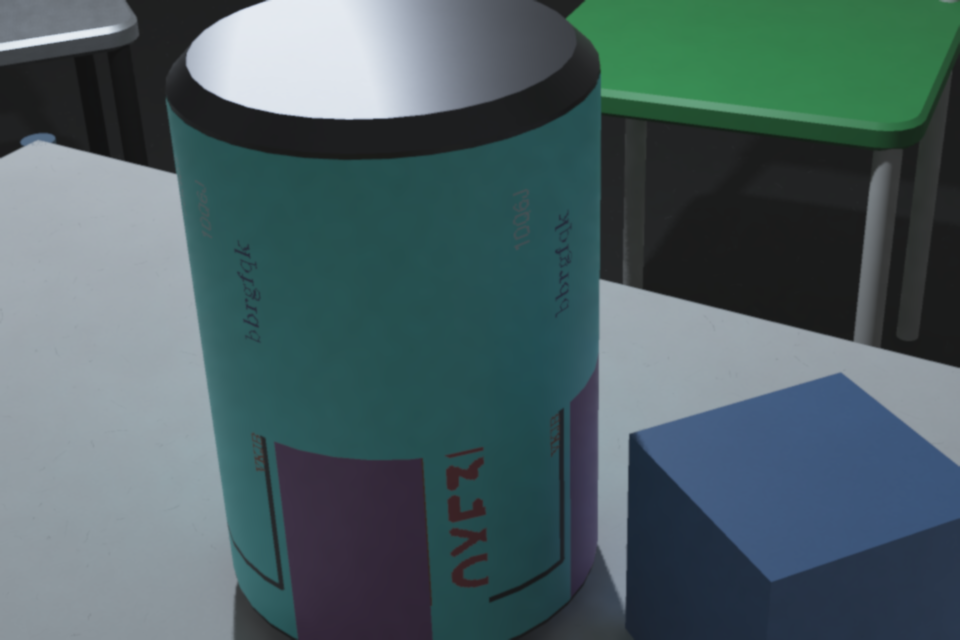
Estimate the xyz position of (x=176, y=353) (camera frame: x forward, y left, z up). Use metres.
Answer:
(0.389, 0.077, -0.008)

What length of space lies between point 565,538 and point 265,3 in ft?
0.371

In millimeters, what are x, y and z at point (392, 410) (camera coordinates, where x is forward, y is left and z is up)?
(254, 14, -15)

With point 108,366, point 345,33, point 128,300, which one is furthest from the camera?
point 128,300

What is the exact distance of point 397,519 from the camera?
265 millimetres

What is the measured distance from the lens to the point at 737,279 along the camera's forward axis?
7.156ft

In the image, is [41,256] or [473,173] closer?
[473,173]

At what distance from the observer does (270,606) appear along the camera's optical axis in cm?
28.9

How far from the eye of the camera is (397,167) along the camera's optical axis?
0.232 metres

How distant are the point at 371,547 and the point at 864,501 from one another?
84mm

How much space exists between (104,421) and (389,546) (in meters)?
0.120

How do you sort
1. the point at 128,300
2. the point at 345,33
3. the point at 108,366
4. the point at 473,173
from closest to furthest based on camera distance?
the point at 473,173 < the point at 345,33 < the point at 108,366 < the point at 128,300

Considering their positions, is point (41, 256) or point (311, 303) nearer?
point (311, 303)

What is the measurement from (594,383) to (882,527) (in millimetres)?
61

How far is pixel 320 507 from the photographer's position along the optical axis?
0.877 feet

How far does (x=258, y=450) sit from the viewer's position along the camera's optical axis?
269 mm

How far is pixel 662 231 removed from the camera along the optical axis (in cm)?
231.8

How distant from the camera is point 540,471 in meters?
0.272

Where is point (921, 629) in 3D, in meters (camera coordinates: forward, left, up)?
(0.258, -0.074, -0.052)

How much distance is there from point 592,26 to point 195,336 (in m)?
1.420

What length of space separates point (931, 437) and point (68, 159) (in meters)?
0.289

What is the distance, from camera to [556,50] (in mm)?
255
